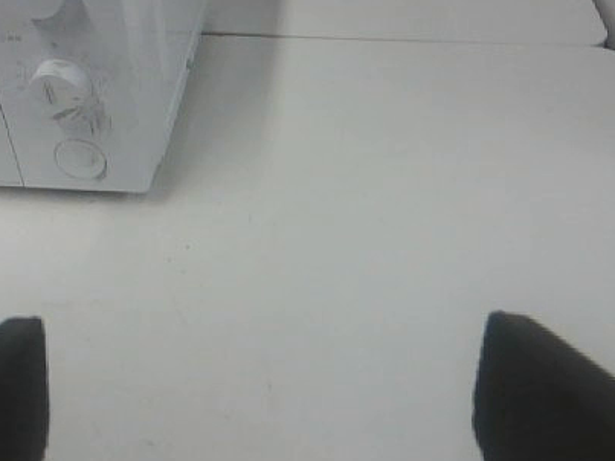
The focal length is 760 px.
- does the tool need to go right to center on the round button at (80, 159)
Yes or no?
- No
